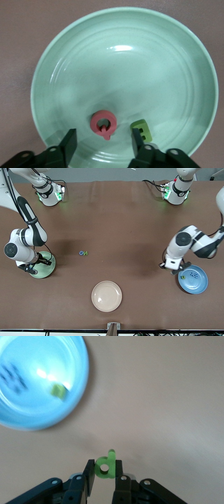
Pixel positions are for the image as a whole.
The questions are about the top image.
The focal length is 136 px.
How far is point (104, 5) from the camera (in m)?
0.14
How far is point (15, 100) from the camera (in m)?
0.17
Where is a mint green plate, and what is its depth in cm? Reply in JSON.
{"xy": [140, 63], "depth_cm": 15.6}
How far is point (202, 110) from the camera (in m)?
0.15
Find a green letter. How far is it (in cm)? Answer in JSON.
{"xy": [142, 130], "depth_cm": 17.0}
